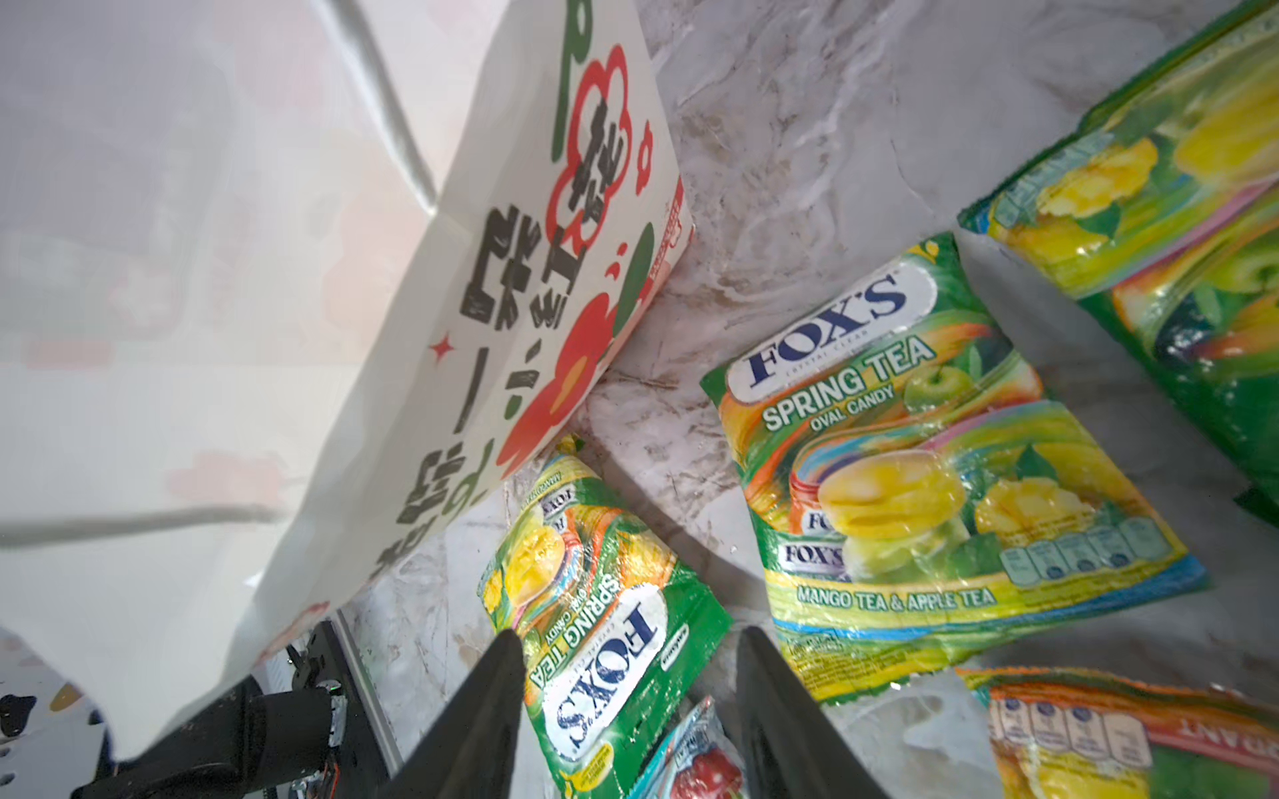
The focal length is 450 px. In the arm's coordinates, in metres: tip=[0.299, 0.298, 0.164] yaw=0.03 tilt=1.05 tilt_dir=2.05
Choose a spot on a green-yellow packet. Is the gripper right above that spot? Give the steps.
Green-yellow packet: at (608, 622)
Spot straight below the gripper: (805, 633)
Gap right in the picture ~ -0.107 m
Gap up in the picture ~ 0.003 m
Picture right, in the arm's axes = (cos(yaw), sin(yaw)) = (cos(0.03), sin(0.03)) = (1.000, 0.030)
Picture up, in the arm's axes = (-sin(yaw), cos(yaw)) = (-0.030, 1.000)
Move = gap right * picture right + gap up * picture up = -0.107 * (1.000, 0.030) + 0.003 * (-0.030, 1.000) = (-0.107, 0.000) m
Goal = tip + move = (0.299, 0.298) + (-0.107, 0.000) = (0.192, 0.298) m
Length of the move = sqrt((-0.107)**2 + 0.000**2) = 0.107 m
Lined up (within 0.02 m)? 0.107 >= 0.02, so no
